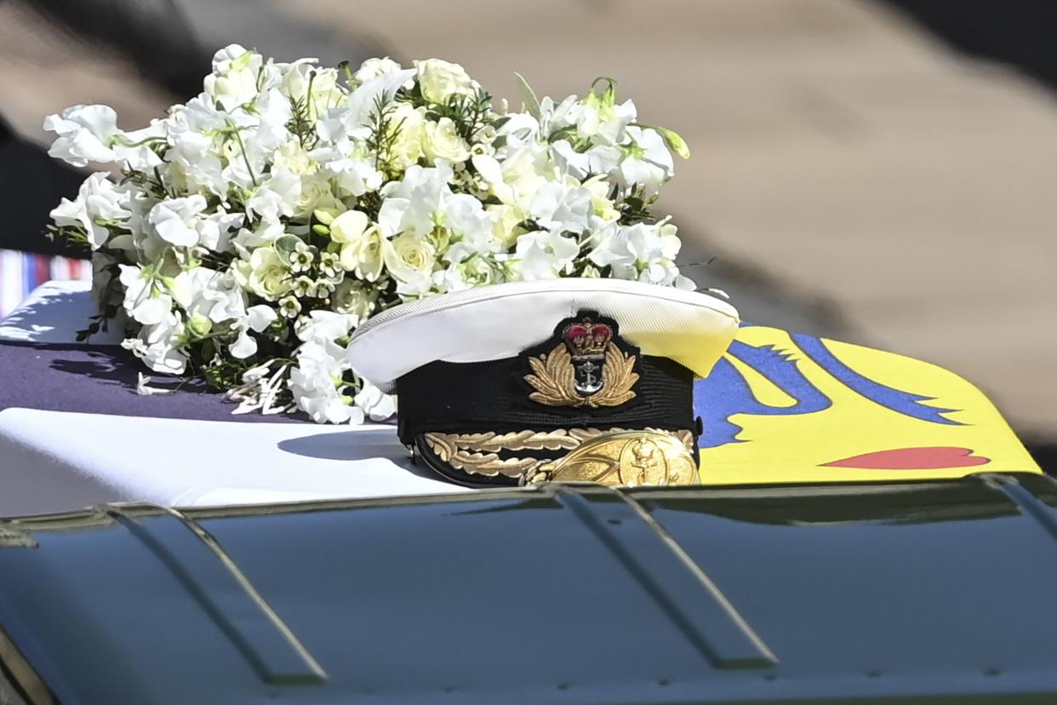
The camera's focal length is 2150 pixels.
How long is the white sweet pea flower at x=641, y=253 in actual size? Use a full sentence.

From one end to the other, the white sweet pea flower at x=641, y=253 is roughly 0.06 m.

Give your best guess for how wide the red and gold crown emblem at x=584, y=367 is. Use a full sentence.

A grasp on the red and gold crown emblem at x=584, y=367 requires a jaw opening of about 0.07 m.

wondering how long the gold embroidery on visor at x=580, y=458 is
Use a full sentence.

Measured end to end, the gold embroidery on visor at x=580, y=458 is approximately 0.16 m.

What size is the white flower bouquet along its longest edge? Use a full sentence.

The maximum extent of the white flower bouquet is roughly 0.46 m.

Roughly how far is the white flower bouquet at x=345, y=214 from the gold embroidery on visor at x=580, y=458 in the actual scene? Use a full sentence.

The distance separating the white flower bouquet at x=345, y=214 and the gold embroidery on visor at x=580, y=458 is roughly 0.30 m.

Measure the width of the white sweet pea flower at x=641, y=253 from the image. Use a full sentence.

The real width of the white sweet pea flower at x=641, y=253 is roughly 0.04 m.

